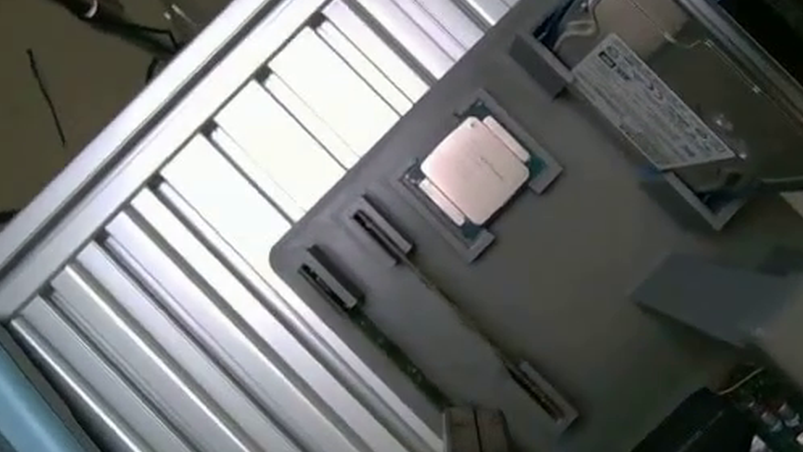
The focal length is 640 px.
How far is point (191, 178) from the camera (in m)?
0.33
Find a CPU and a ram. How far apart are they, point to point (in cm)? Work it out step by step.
CPU: pixel (470, 170), depth ≈ 30.7 cm
Ram: pixel (397, 355), depth ≈ 31.2 cm
Gap across the image ≈ 9.8 cm
Depth gap = 31.2 - 30.7 = 0.5 cm
Total distance = sqrt(gap across the image^2 + depth gap^2) = sqrt(9.8^2 + 0.5^2) = 9.8 cm
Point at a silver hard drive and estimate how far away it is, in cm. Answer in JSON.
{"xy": [700, 102], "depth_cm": 21.3}
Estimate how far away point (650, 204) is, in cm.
31.8
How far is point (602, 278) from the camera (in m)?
0.32
